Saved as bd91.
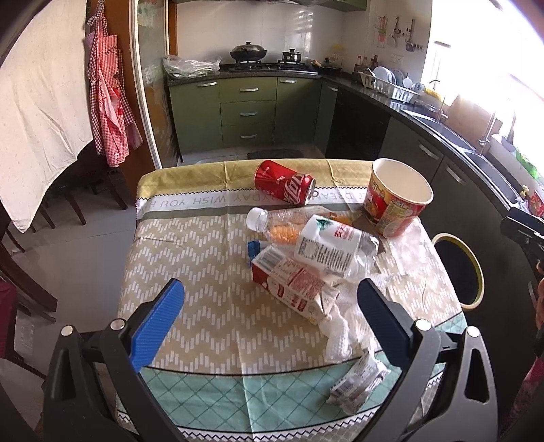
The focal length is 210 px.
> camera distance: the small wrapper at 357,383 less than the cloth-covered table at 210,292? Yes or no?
Yes.
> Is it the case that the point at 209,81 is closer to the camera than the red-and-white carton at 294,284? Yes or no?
No.
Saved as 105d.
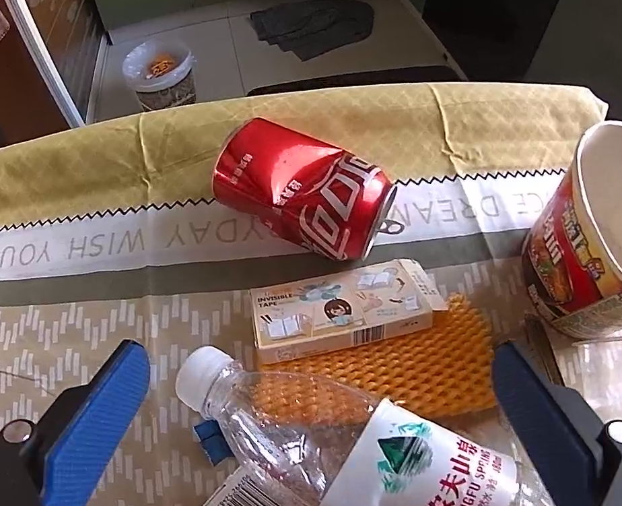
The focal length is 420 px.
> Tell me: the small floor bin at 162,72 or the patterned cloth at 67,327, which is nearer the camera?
The patterned cloth.
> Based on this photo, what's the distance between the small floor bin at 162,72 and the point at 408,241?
1182 millimetres.
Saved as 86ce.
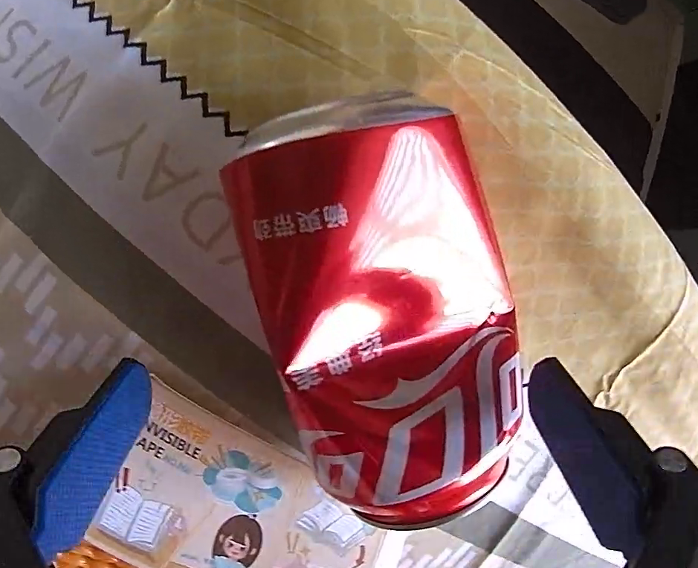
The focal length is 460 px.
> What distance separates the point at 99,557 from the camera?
103 millimetres.
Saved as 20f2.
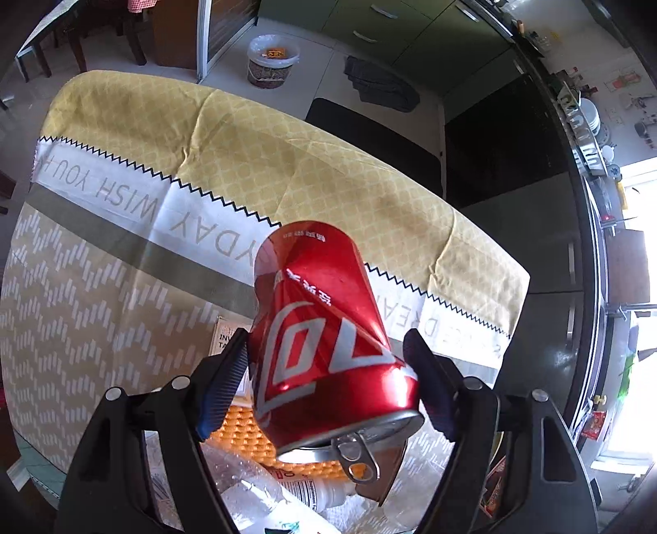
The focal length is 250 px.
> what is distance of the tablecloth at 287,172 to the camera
183 millimetres.
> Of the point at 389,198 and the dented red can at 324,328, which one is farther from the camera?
The point at 389,198.
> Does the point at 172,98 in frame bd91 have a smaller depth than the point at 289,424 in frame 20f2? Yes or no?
No.
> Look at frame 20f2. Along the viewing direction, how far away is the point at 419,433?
222 millimetres.
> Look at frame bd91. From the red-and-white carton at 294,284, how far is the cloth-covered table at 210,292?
126 millimetres.
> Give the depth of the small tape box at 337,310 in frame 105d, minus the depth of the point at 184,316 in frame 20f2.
76 millimetres.
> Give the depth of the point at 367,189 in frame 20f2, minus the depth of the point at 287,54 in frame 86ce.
60 millimetres.
